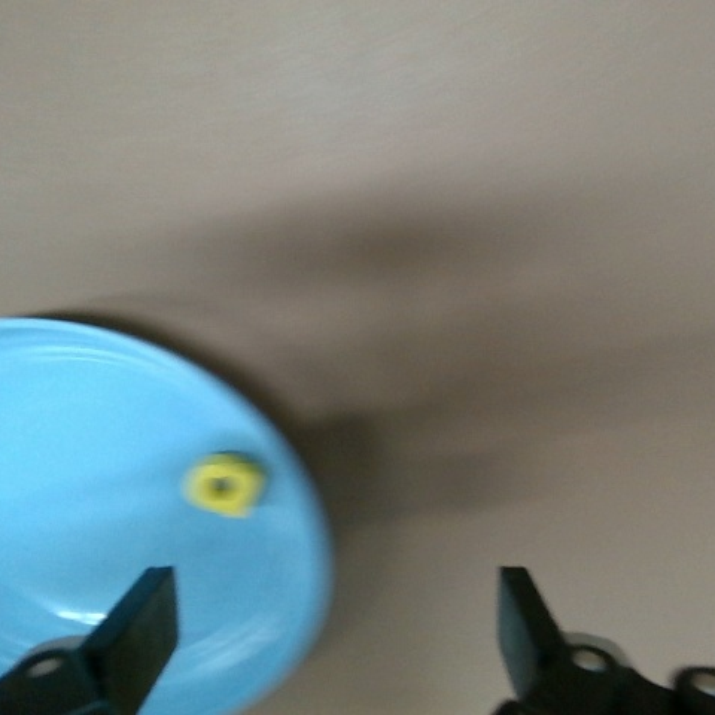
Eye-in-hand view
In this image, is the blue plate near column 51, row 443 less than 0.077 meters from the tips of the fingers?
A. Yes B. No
B
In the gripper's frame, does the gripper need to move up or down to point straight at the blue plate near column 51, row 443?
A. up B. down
A
